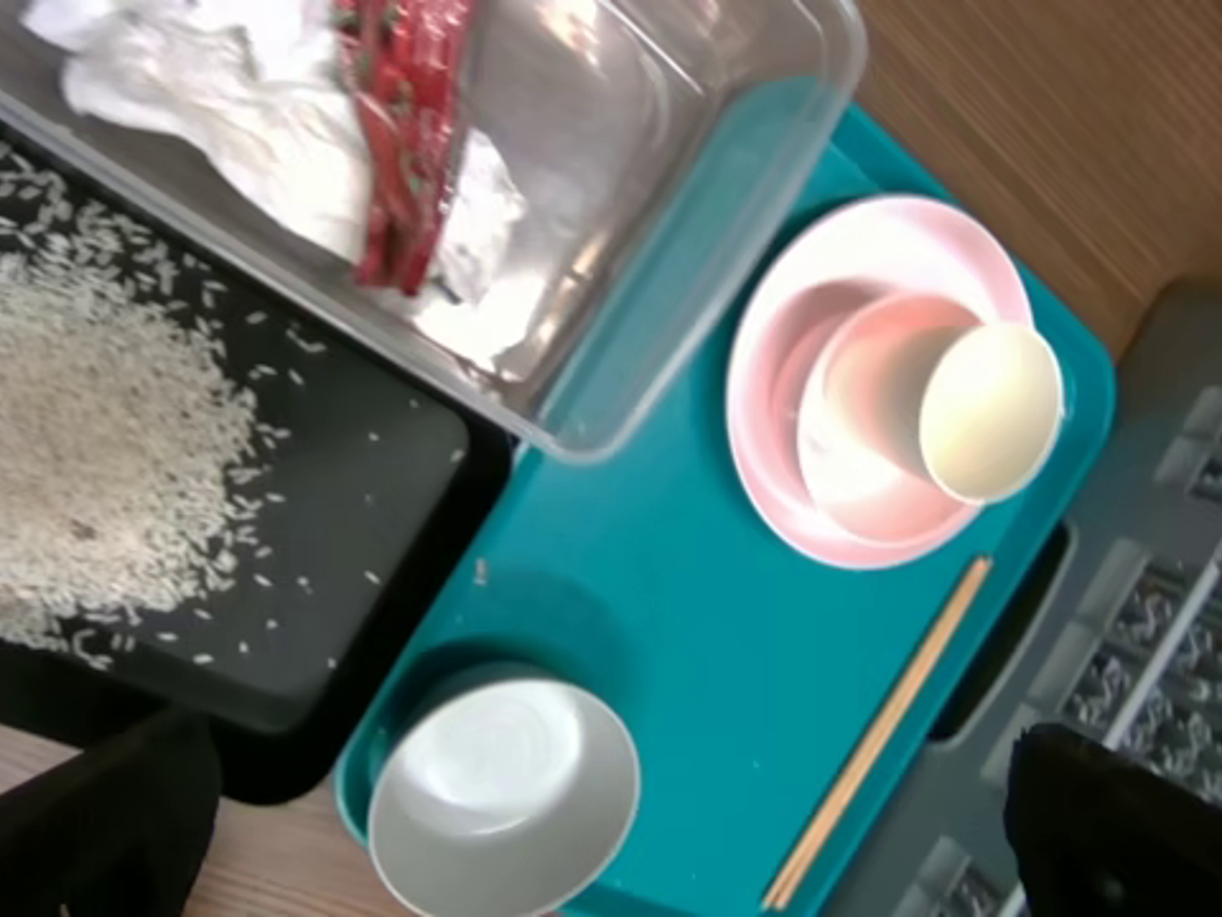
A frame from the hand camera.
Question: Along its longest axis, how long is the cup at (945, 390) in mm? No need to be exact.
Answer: Approximately 105mm.

